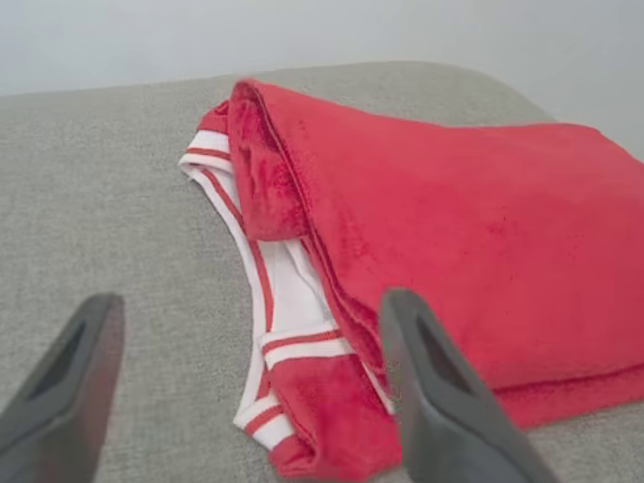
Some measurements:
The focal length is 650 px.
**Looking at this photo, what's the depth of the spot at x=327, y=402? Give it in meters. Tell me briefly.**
0.183 m from the camera.

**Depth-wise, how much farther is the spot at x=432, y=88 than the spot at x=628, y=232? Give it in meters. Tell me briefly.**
0.201 m, approximately.

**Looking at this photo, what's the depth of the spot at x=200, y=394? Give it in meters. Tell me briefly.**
0.197 m or so.

